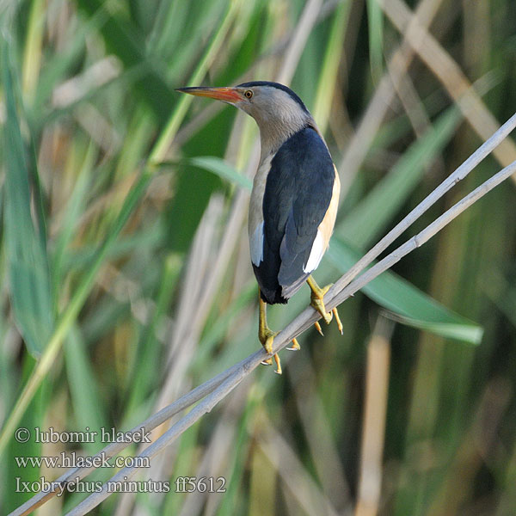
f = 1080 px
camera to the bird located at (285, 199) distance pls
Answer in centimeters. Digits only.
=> 81.3
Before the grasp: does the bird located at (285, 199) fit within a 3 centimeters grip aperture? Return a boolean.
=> false
